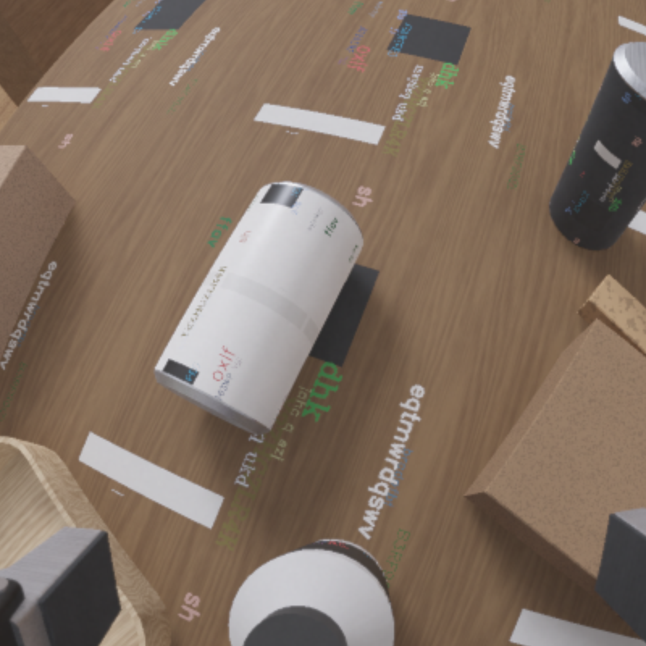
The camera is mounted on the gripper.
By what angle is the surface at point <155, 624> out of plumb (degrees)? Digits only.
0
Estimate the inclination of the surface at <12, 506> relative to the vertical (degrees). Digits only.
90
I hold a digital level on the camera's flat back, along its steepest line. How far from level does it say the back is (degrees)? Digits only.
23
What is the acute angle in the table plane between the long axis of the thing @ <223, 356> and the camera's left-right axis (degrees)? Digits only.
64
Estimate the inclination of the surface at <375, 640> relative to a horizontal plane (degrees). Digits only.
56
